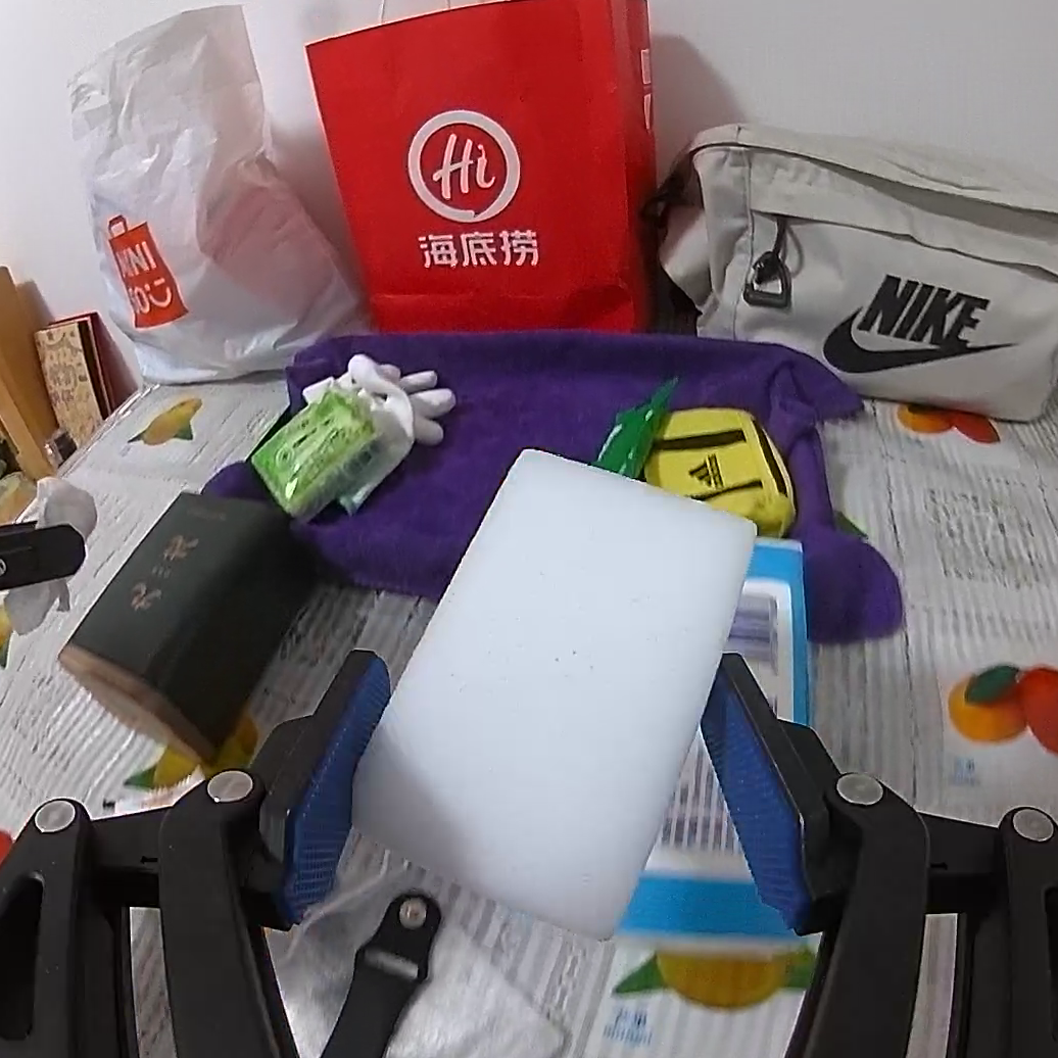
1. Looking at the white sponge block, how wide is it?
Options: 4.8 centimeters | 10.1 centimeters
4.8 centimeters
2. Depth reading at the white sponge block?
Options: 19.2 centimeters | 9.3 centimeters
9.3 centimeters
